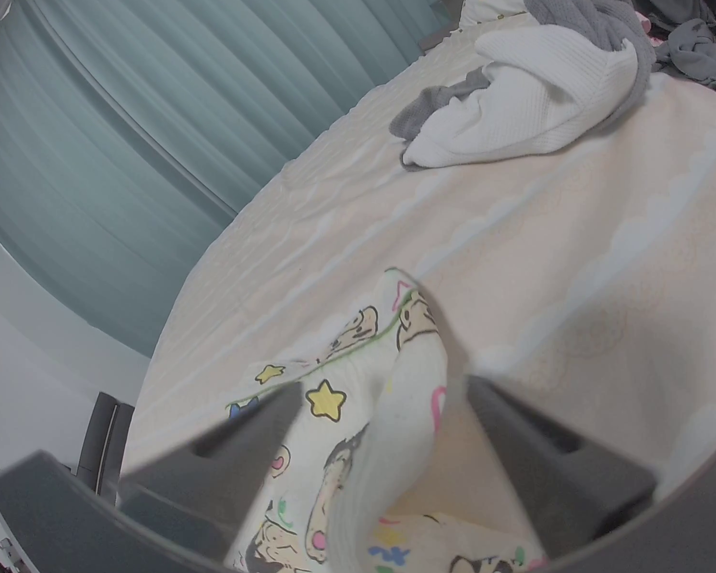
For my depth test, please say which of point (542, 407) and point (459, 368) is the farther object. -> point (459, 368)
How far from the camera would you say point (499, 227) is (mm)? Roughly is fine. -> 128
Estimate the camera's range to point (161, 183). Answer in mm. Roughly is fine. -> 1044
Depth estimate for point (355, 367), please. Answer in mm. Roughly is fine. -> 132
